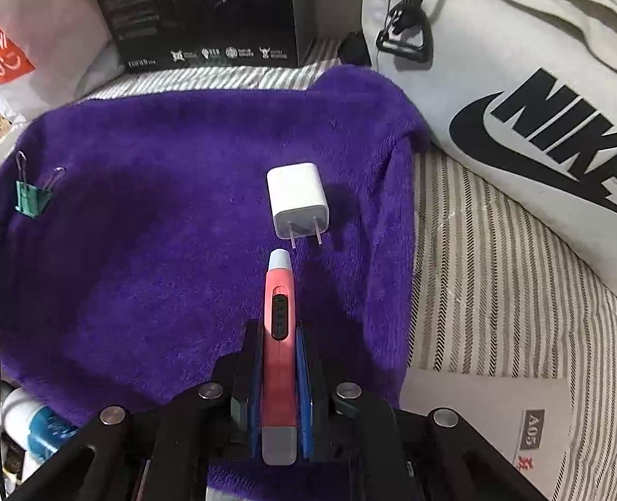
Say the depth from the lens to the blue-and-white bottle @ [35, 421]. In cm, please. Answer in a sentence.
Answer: That's 8.9 cm.
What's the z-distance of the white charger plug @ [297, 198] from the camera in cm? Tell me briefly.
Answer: 14.9 cm or so.
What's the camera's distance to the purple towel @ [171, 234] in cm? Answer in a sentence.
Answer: It's about 17.2 cm away.
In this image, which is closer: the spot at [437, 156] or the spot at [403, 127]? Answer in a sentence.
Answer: That would be the spot at [403, 127].
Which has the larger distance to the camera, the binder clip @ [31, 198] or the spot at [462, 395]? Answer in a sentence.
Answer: The binder clip @ [31, 198] sits farther back.
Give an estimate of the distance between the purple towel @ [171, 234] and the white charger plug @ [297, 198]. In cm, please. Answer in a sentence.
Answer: It's about 8.0 cm.
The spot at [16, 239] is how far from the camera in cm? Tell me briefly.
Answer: About 17.2 cm from the camera.
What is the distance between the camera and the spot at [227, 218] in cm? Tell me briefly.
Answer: 17.5 cm.
